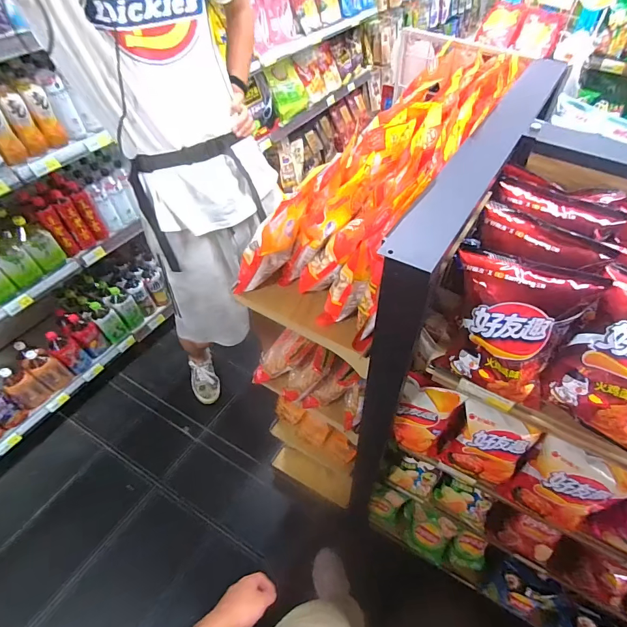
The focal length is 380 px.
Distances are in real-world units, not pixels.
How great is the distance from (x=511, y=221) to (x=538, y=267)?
90mm

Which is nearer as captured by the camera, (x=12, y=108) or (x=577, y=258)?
(x=577, y=258)

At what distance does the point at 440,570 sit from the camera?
3.981 ft

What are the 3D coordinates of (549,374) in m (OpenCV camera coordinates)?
(0.356, 0.093, 0.525)

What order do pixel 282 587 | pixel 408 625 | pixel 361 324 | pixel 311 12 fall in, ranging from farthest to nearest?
pixel 311 12 > pixel 282 587 > pixel 408 625 > pixel 361 324

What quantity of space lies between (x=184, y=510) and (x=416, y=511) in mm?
936

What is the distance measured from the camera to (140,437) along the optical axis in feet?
5.521

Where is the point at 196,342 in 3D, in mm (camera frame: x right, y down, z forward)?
(-402, 111, 1364)

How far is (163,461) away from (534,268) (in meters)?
1.657

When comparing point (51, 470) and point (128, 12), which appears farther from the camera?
point (51, 470)

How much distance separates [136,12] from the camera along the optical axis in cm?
79.4

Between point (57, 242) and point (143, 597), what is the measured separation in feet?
4.448

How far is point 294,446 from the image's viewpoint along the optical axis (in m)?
1.187

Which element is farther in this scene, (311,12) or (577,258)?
(311,12)

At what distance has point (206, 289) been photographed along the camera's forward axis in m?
1.167

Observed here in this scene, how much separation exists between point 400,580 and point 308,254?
4.205 feet

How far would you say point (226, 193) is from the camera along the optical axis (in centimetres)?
101.0

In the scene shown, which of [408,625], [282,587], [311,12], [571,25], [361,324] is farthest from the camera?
[311,12]

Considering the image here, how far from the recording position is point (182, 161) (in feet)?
3.100

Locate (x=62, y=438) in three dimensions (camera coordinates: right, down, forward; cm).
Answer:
(-111.8, 57.7, 176.8)

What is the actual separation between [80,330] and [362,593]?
1.560 metres

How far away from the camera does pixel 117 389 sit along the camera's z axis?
1907mm

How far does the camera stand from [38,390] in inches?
63.70
